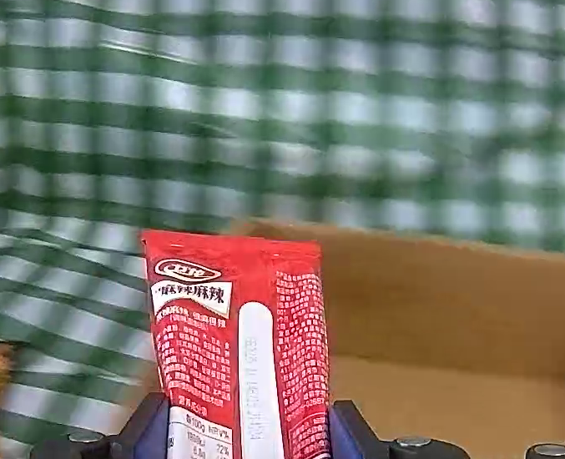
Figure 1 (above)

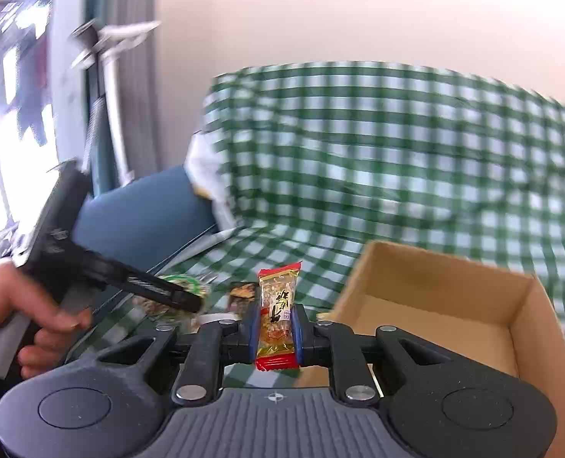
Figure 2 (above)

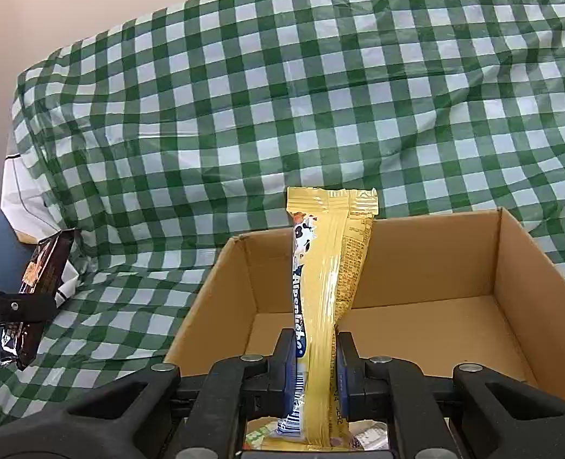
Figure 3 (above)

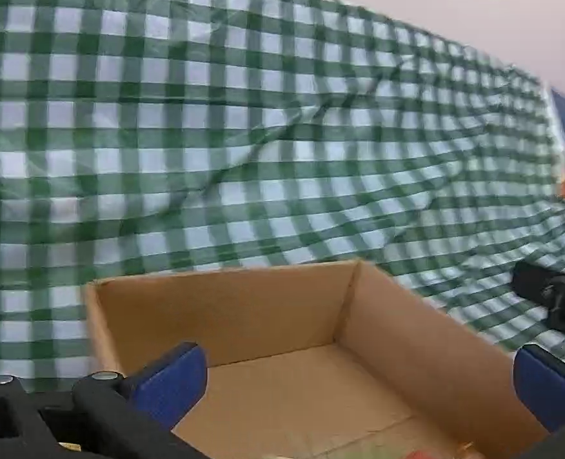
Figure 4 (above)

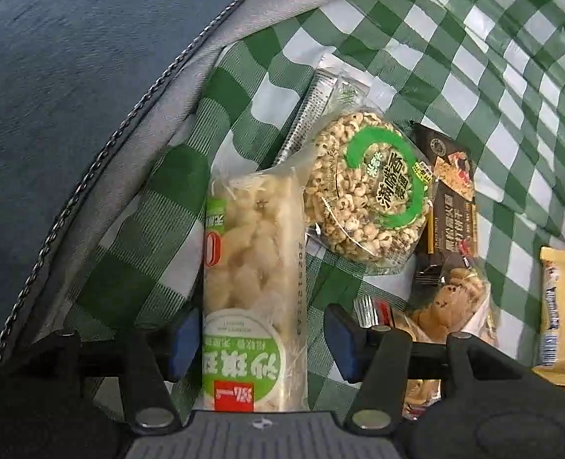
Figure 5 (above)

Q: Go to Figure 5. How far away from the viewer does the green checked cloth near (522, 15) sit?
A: approximately 31.2 centimetres
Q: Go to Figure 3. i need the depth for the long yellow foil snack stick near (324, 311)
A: approximately 13.1 centimetres
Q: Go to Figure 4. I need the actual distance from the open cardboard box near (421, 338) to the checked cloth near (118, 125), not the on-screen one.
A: approximately 44.0 centimetres
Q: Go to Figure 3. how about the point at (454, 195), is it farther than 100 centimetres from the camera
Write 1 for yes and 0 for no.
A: 0
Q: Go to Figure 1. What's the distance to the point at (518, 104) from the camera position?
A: approximately 61.7 centimetres
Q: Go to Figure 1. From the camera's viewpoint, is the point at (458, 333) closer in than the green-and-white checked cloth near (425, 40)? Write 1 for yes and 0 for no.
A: 1
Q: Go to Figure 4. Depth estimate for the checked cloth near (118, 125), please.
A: approximately 58.0 centimetres
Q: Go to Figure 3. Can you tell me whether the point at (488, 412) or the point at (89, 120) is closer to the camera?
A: the point at (488, 412)
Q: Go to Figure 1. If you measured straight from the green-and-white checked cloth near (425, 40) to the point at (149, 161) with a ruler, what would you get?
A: approximately 32.1 centimetres
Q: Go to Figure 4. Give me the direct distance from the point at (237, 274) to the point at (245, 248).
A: approximately 22.1 centimetres
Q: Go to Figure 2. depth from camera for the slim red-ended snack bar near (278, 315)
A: approximately 12.9 centimetres
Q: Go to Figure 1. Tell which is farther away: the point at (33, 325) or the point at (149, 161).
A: the point at (149, 161)
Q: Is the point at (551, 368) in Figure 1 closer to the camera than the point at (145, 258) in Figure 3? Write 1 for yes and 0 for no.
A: 1
